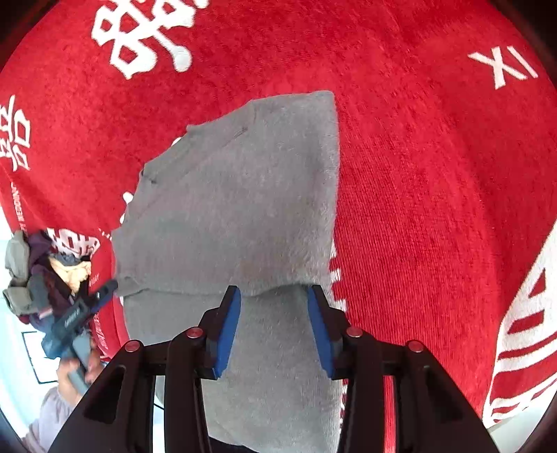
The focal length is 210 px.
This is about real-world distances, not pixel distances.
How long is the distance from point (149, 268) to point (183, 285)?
0.279 feet

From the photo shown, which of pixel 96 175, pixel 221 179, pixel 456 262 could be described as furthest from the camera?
pixel 96 175

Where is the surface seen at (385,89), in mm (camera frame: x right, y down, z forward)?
(97, -133, 140)

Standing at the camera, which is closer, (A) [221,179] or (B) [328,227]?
(B) [328,227]

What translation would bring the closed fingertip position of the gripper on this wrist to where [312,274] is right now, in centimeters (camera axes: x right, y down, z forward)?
(2.3, -1.2, 1.5)

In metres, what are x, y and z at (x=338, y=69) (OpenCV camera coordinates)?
(0.063, -0.171, 0.162)

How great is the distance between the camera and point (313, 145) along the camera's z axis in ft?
0.490

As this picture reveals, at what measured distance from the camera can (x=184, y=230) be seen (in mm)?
217

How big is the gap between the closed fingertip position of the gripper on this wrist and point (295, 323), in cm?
3.3

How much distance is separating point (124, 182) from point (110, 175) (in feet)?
0.119

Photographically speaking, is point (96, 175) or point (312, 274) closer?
point (312, 274)

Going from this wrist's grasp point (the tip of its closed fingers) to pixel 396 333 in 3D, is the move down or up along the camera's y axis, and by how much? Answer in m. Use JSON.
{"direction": "down", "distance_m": 0.028}

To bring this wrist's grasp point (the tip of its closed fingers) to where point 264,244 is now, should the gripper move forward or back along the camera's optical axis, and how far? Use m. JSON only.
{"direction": "forward", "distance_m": 0.034}

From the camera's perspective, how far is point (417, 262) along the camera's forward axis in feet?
0.393

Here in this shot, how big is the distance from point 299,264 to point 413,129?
0.463ft

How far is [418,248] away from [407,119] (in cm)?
10.4

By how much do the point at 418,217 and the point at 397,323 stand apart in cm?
7.3

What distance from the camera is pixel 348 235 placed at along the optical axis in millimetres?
143

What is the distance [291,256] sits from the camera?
151 millimetres

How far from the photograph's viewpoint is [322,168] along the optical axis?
5.75 inches

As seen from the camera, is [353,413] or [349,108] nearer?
[353,413]

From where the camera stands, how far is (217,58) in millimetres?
170

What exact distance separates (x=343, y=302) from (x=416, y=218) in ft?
0.253

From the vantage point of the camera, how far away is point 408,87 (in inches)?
5.14

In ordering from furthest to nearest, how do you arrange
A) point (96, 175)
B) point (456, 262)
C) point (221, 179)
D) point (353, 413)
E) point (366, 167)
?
1. point (96, 175)
2. point (221, 179)
3. point (366, 167)
4. point (456, 262)
5. point (353, 413)

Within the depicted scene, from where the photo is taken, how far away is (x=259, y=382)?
161mm

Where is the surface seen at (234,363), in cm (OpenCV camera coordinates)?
(-4.0, 11.9, 17.7)
